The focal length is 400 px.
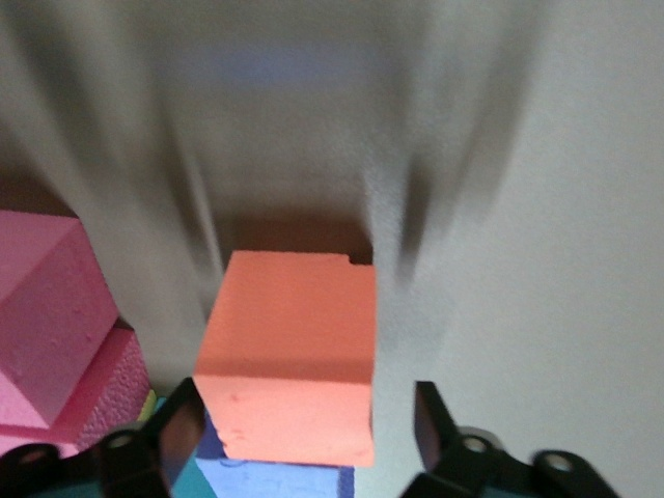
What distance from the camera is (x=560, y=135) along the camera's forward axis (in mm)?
127

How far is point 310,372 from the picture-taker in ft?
0.403

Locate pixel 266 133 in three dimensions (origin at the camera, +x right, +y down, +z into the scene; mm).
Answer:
(-23, -39, 132)

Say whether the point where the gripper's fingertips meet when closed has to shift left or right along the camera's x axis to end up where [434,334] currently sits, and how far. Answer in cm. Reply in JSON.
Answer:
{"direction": "right", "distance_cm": 5.8}

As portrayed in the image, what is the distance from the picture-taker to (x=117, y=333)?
206mm

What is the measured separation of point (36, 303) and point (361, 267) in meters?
0.120

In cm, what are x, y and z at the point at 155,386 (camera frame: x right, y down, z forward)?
(-11.1, 8.2, 24.6)

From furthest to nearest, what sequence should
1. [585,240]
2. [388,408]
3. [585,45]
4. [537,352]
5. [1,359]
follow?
[388,408] > [537,352] > [585,240] > [1,359] > [585,45]

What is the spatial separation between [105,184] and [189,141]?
0.134 ft

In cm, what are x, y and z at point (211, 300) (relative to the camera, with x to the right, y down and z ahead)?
(-5.8, 2.2, 18.9)

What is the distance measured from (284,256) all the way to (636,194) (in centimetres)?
12.9

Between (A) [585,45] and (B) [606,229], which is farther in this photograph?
(B) [606,229]

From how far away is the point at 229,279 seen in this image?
0.152m

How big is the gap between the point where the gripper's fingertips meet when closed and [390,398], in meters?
0.088

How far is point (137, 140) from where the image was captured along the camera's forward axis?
0.136m

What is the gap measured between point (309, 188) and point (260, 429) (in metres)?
0.087

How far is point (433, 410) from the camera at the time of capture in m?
0.129

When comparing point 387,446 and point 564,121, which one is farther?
point 387,446

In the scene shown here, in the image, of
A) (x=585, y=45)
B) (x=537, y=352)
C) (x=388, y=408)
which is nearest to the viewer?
(x=585, y=45)

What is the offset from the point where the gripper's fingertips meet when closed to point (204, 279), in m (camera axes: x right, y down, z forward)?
(-0.048, -0.051, 0.016)

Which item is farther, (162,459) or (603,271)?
(603,271)

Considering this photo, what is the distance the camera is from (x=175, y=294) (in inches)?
7.38

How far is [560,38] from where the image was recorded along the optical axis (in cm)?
10.9

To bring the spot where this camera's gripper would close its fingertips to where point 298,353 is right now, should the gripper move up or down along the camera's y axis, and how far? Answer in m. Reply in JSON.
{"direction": "up", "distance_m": 0.030}

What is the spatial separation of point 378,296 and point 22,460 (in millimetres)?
130

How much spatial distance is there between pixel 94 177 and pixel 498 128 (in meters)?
0.142

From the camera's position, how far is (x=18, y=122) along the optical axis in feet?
0.442
